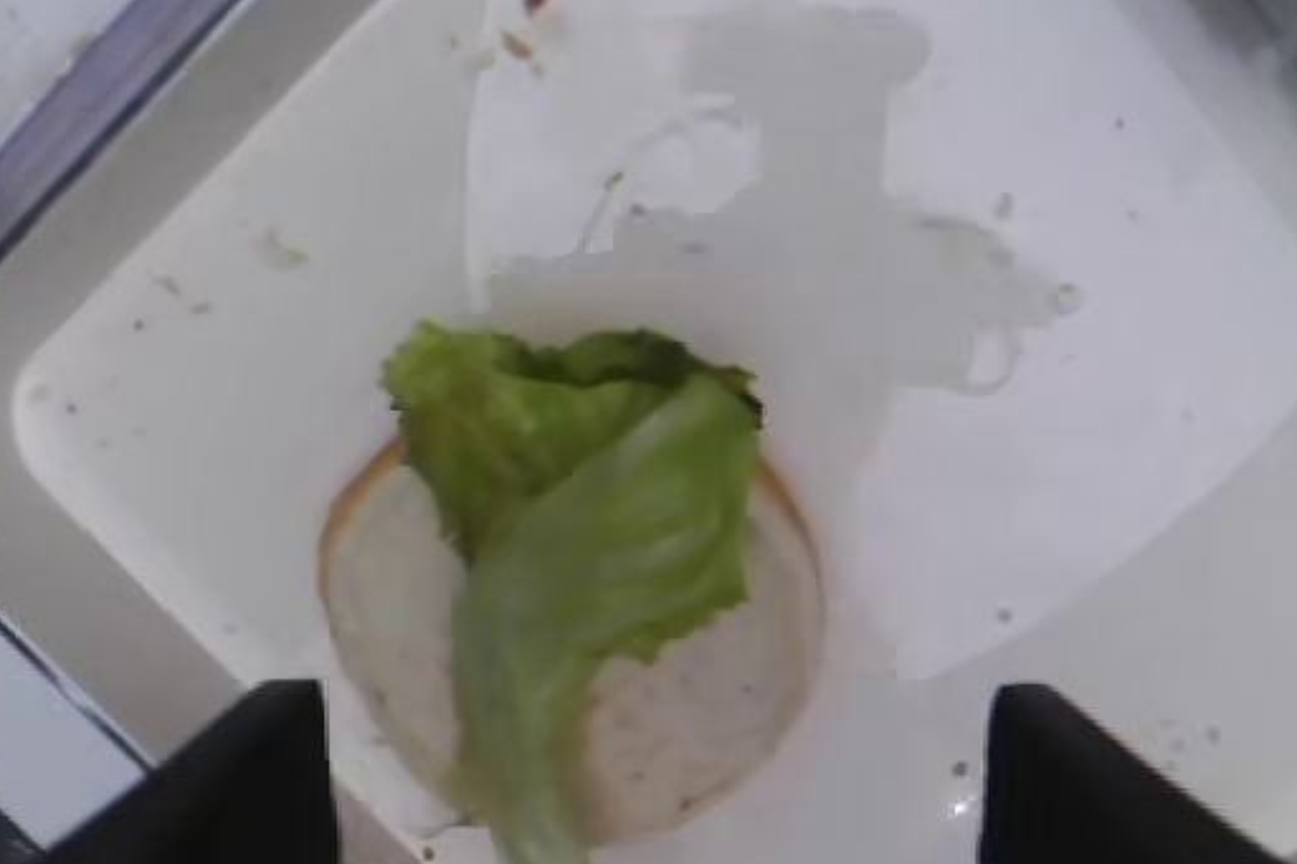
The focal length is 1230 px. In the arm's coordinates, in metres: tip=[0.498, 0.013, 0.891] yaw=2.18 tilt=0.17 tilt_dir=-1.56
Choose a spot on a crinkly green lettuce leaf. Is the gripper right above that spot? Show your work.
Crinkly green lettuce leaf: pixel (588, 543)
Where the gripper would land: (724, 509)
Error right in the image ~ -0.021 m
Error up in the image ~ -0.005 m
Image right, in the arm's axes = (cos(yaw), sin(yaw)) = (cos(2.18), sin(2.18)) = (-0.572, 0.820)
Image up, in the arm's axes = (-sin(yaw), cos(yaw)) = (-0.820, -0.572)
Move = error right * image right + error up * image up = -0.021 * (-0.572, 0.820) + (-0.005) * (-0.820, -0.572) = (0.016, -0.014) m
Target = tip + move = (0.498, 0.013) + (0.016, -0.014) = (0.514, -0.001) m
Length of the move = sqrt(0.016**2 + (-0.014)**2) = 0.021 m
Lined up (within 0.02 m)? 0.021 >= 0.02, so no
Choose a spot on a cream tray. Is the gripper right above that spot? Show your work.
Cream tray: pixel (122, 604)
Where the gripper would land: (724, 509)
Error right in the image ~ -0.122 m
Error up in the image ~ -0.038 m
Image right, in the arm's axes = (cos(yaw), sin(yaw)) = (cos(2.18), sin(2.18)) = (-0.572, 0.820)
Image up, in the arm's axes = (-sin(yaw), cos(yaw)) = (-0.820, -0.572)
Move = error right * image right + error up * image up = -0.122 * (-0.572, 0.820) + (-0.038) * (-0.820, -0.572) = (0.101, -0.078) m
Target = tip + move = (0.498, 0.013) + (0.101, -0.078) = (0.599, -0.065) m
Length of the move = sqrt(0.101**2 + (-0.078)**2) = 0.128 m
Lined up (within 0.02 m)? 0.128 >= 0.02, so no
